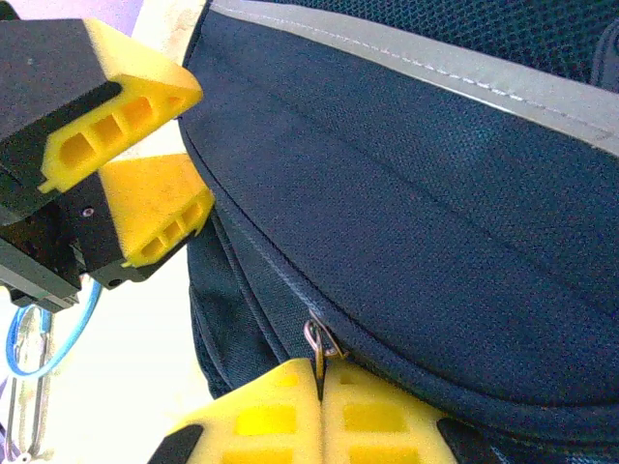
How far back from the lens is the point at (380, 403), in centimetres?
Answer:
7.0 cm.
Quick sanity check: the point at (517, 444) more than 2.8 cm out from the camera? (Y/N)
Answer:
Y.
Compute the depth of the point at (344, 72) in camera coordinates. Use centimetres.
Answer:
10.2 cm.
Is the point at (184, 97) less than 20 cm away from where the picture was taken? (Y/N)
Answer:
Y.
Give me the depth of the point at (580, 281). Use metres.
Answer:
0.064 m.
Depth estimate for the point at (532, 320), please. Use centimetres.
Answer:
6.6 cm.
